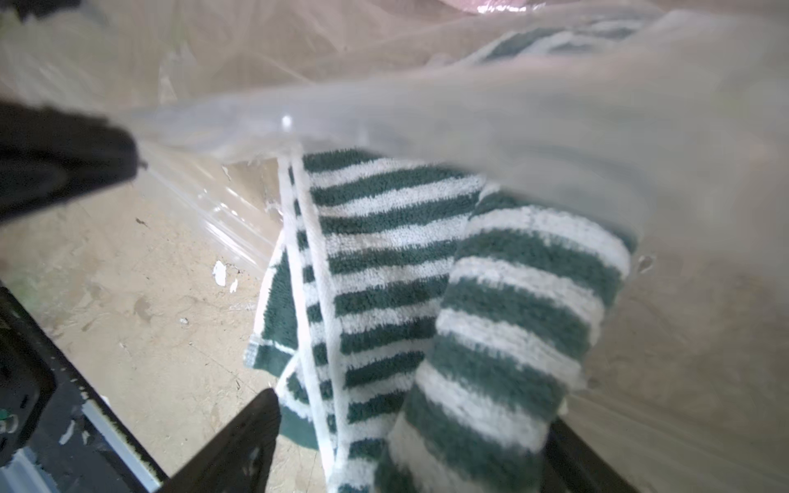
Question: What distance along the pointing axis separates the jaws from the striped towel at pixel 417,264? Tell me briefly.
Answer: 4.5 centimetres ahead.

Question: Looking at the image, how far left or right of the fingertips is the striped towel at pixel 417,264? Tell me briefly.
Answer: About 1.1 centimetres to the right, I think.

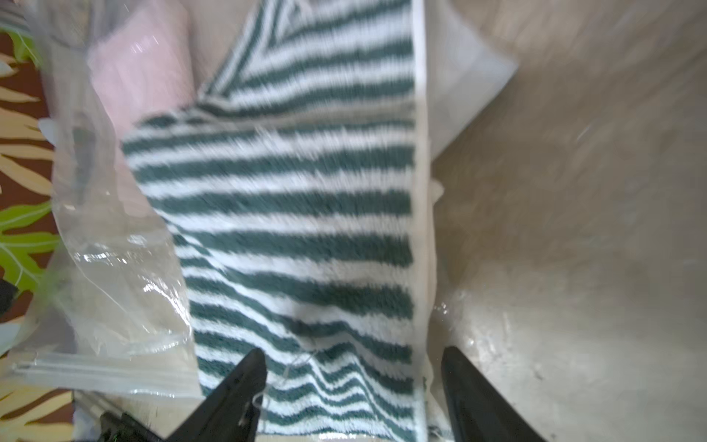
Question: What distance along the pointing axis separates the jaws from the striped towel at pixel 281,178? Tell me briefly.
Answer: 3.4 centimetres ahead.

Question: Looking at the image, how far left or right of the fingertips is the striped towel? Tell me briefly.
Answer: About 2.9 centimetres to the left, I think.

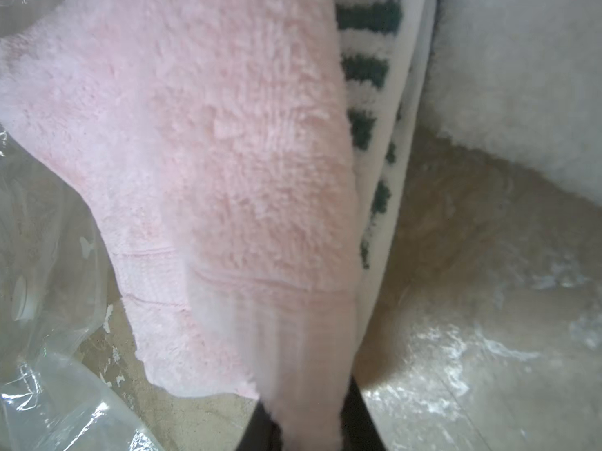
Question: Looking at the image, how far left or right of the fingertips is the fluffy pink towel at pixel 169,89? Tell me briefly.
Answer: About 3.1 centimetres to the left, I think.

